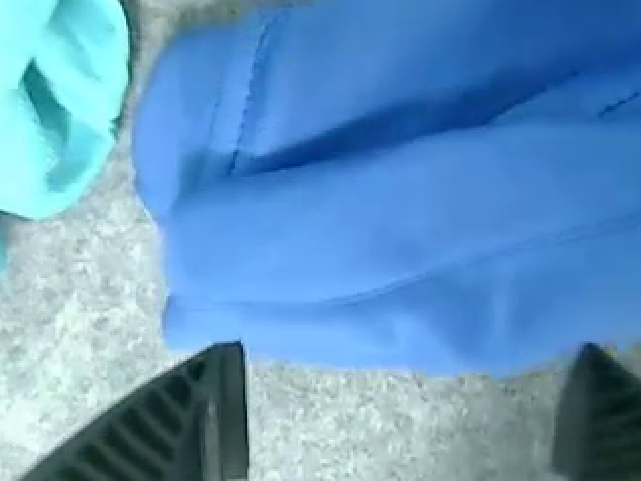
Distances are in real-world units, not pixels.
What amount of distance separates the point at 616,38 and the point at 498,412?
3.80 inches

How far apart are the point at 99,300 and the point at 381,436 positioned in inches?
3.12

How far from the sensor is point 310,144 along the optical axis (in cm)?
18.8

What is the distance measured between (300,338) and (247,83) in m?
0.057

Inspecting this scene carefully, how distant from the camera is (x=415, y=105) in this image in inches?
7.33

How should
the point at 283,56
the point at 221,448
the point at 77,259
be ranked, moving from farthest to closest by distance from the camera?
the point at 77,259, the point at 283,56, the point at 221,448

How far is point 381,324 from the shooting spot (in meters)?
0.191

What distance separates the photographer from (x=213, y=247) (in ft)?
0.615

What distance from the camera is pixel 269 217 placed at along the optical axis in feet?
0.603

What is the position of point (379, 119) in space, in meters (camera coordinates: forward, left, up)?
(0.187, -0.012, 0.026)

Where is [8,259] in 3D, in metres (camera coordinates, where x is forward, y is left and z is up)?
(0.217, 0.076, -0.005)

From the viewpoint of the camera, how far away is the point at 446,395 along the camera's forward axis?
0.739ft

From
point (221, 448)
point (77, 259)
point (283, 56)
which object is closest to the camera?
point (221, 448)

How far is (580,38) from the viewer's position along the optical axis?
18.3 cm

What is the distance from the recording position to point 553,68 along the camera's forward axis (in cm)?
18.5

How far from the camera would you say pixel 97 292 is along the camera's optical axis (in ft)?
0.719

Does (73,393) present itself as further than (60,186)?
Yes

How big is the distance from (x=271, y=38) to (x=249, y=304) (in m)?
0.058

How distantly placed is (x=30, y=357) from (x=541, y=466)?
133 mm

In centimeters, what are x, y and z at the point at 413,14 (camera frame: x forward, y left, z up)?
(18.4, -1.9, 4.7)

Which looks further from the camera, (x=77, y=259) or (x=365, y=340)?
(x=77, y=259)

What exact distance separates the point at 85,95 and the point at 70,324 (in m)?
0.062

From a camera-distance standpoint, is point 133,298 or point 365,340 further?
point 133,298
